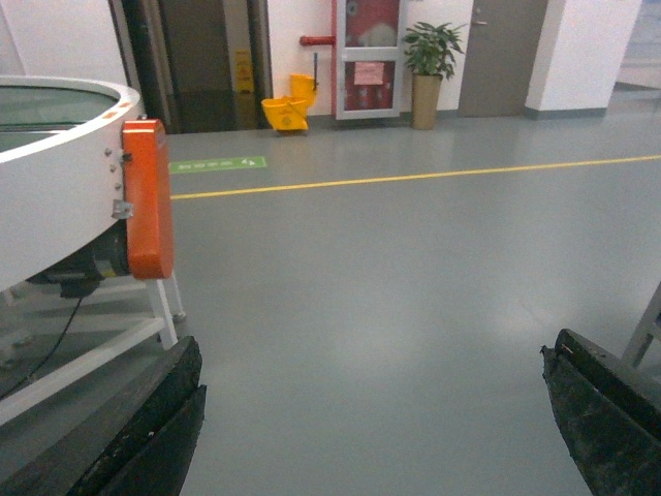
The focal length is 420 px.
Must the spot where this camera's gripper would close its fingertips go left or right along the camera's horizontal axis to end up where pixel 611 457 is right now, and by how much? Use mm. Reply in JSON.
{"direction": "right", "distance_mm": 45}

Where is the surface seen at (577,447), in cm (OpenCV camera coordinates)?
(5.8, 4.7, 10.2)

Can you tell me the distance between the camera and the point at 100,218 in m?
1.021

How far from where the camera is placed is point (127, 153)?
1098 mm

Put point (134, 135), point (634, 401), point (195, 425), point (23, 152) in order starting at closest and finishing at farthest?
point (634, 401) < point (195, 425) < point (23, 152) < point (134, 135)

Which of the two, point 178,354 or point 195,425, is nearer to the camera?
point 178,354

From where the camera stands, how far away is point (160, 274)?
1.143 m

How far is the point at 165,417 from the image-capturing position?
0.084m

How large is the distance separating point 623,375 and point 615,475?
0.021 metres

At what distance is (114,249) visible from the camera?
3.624ft

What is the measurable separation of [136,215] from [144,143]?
0.191 metres

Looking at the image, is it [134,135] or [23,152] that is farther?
[134,135]

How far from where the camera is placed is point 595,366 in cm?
8.4

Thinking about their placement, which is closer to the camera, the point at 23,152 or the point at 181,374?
the point at 181,374

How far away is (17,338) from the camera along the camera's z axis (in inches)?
55.42

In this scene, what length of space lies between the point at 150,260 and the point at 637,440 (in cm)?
117.8

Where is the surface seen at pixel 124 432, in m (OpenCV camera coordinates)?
(-0.037, 0.030, 0.071)

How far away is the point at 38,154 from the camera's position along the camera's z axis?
852 millimetres

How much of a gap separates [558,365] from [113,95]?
69.56 inches

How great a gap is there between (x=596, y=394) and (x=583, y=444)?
0.018m

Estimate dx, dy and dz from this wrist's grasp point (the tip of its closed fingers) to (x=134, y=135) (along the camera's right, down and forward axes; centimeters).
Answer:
(-54.7, -34.3, 99.7)

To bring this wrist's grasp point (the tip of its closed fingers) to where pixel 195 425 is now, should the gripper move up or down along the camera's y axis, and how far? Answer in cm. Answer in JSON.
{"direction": "down", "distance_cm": 2.4}

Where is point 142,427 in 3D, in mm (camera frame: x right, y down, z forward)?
(-36, 31, 76)

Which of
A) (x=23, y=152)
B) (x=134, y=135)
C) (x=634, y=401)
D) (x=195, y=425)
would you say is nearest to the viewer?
(x=634, y=401)

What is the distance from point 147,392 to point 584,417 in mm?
90

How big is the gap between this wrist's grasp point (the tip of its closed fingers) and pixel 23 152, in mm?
1001

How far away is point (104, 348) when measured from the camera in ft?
4.293
